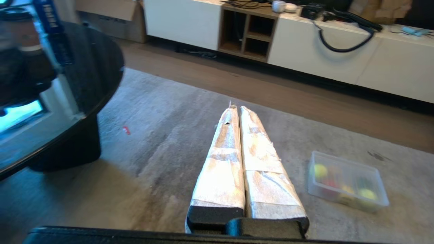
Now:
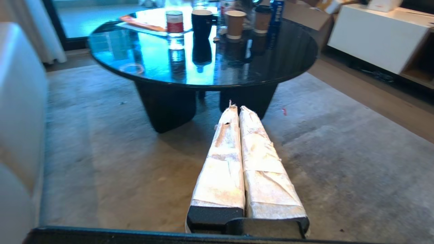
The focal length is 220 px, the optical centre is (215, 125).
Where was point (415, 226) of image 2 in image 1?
[357, 216]
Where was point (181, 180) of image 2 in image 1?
[130, 184]
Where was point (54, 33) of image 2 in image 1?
out of view
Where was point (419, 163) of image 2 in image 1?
[365, 156]
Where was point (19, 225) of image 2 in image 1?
out of view
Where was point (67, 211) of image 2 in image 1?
out of view
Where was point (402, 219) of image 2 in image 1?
[348, 211]
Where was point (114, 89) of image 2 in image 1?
hidden
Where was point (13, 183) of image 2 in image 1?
out of view
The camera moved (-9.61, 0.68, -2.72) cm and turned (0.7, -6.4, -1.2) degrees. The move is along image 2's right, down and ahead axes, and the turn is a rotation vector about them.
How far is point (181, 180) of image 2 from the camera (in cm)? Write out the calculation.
Match in image 1: (130, 184)
Lens distortion: small
Corrected for the turn = (130, 184) rotated by (-0.7, 6.4, 1.2) degrees = (156, 183)
Shift in x = 156 - 181 = -25 px
Pixels from centre = 156 - 215 = -59 px
Depth = (focal length * move right - pixels from centre * move ahead) / shift = (220 * (-9.61) - (-59) * (-2.72)) / (-25) = (-2114.2 - 160.48) / (-25) = -2274.68 / (-25) = 91.0 cm
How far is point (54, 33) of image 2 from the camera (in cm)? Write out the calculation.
Match in image 1: out of view, so can't triangulate
Depth ≈ 146.7 cm
